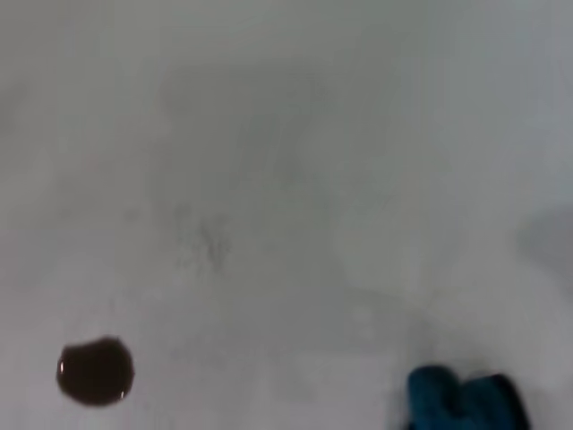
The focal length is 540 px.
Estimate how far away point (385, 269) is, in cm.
30.4
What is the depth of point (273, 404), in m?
0.29
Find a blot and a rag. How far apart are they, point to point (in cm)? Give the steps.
Blot: pixel (95, 371), depth ≈ 31.2 cm
Rag: pixel (464, 399), depth ≈ 26.7 cm
Difference across the image ≈ 19.6 cm
Depth difference = 31.2 − 26.7 = 4.5 cm
Straight-line distance = √(difference across the image² + depth difference²) = √(19.6² + 4.5²) = 20.1 cm
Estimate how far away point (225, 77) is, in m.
0.35
